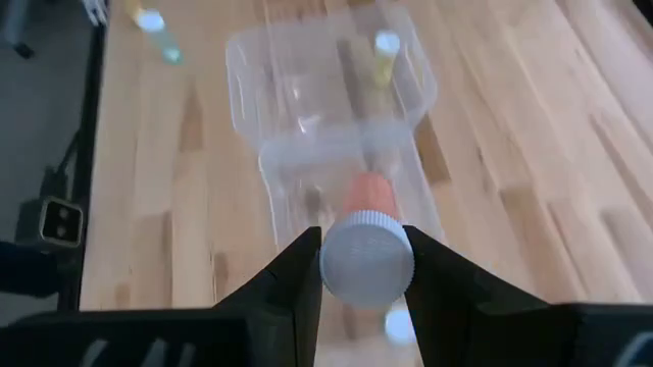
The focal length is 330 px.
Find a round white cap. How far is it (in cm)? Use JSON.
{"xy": [150, 21], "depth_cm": 38.7}
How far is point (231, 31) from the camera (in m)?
0.45
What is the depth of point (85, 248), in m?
0.35
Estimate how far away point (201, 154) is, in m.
0.38
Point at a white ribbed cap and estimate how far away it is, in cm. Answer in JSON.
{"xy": [365, 253], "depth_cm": 8.7}
